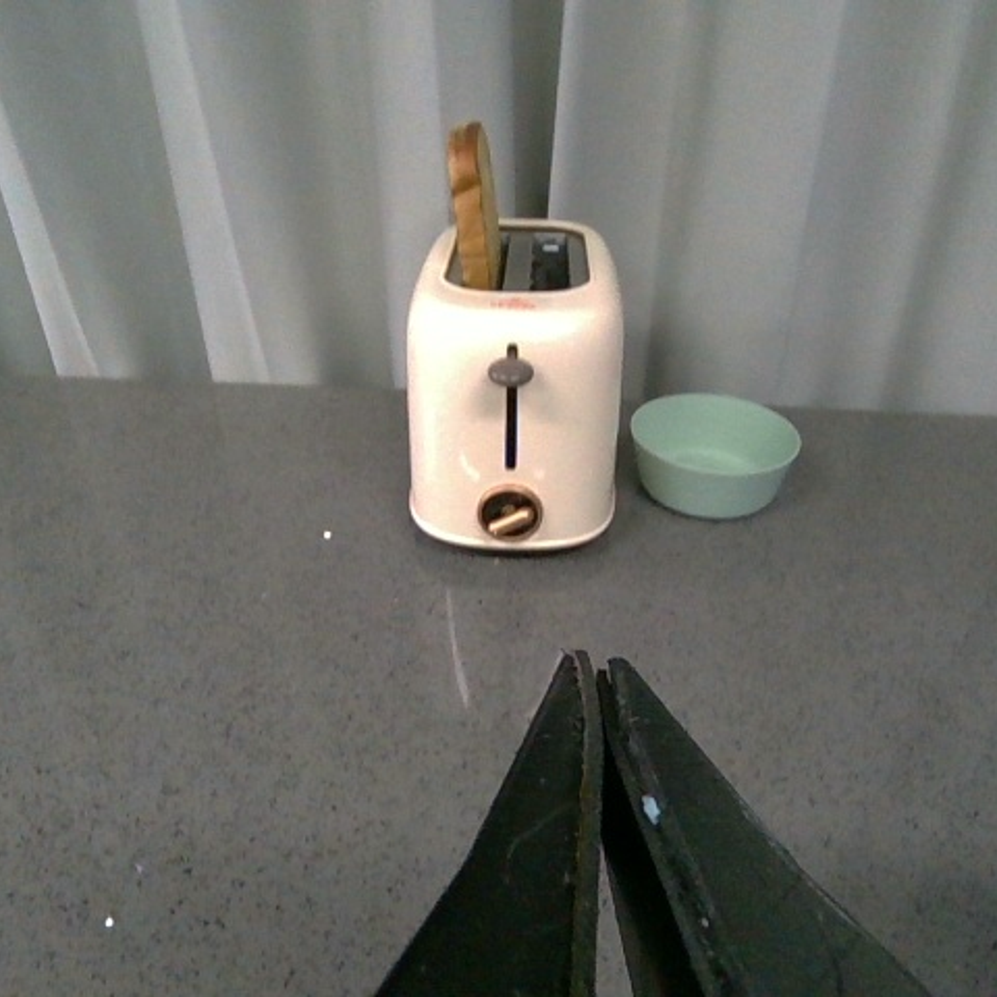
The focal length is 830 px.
**Question:** I'd like to know the width of the sage-green bowl seen at 715,451. Use a full sentence.
**Answer:** From the image, the width of the sage-green bowl seen at 715,451 is estimated at 0.115 meters.

**Question:** how far the sage-green bowl seen at 715,451 from the toaster seen at 516,395
Use a full sentence.
**Answer:** The segment joining the sage-green bowl seen at 715,451 and the toaster seen at 516,395 has a length of 0.248 meters.

**Question:** between the toaster seen at 516,395 and the sage-green bowl seen at 715,451 which is further from camera
Use a full sentence.
**Answer:** Of the toaster seen at 516,395 and the sage-green bowl seen at 715,451, the camera is farther from the sage-green bowl.

